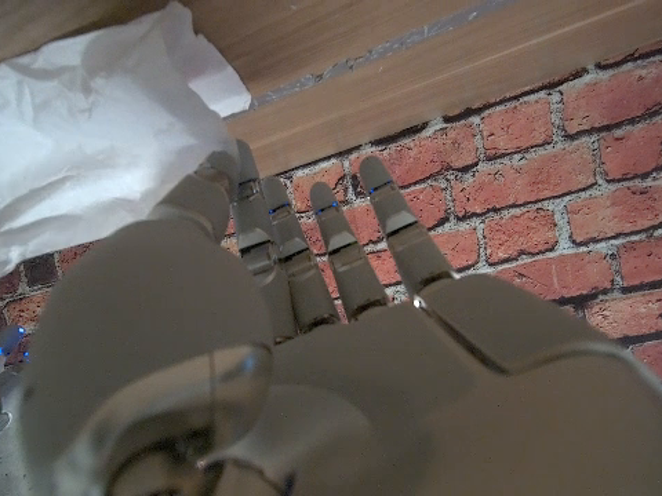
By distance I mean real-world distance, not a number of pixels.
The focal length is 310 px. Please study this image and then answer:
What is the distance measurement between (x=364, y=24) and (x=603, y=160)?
17.83 inches

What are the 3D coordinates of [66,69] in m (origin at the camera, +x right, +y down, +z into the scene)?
(-0.110, -0.069, 0.115)

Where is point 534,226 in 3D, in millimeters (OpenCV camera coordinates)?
(287, -28, 493)

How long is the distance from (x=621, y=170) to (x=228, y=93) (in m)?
0.534

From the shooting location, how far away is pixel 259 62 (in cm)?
18.0

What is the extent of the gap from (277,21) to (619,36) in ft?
1.354

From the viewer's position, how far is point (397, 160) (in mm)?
492

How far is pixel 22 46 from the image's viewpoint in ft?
0.352

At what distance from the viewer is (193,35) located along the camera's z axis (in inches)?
5.11

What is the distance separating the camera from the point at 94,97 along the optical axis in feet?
0.406

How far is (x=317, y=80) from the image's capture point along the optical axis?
0.755 ft

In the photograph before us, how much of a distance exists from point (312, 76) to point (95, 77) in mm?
140

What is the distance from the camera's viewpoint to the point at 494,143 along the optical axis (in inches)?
18.96

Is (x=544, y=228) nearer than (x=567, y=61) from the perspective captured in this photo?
No

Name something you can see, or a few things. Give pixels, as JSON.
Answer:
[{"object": "tissue", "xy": [59, 131]}]

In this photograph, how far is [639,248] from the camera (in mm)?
487

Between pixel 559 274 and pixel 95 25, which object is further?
pixel 559 274

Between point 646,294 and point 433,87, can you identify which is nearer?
point 433,87
